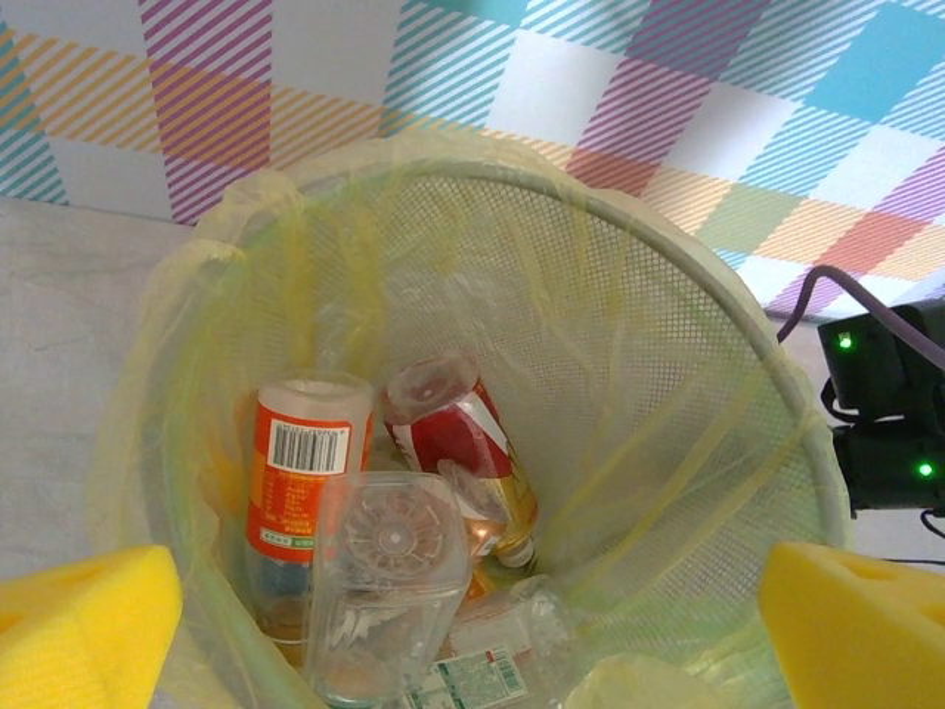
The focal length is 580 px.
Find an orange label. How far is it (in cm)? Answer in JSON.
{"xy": [300, 454], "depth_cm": 27.0}
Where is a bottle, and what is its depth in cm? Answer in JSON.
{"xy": [440, 417], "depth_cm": 34.7}
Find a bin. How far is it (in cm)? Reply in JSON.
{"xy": [671, 436], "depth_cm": 31.8}
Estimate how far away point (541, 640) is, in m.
0.303
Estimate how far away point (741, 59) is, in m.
0.462
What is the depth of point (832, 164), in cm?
56.0
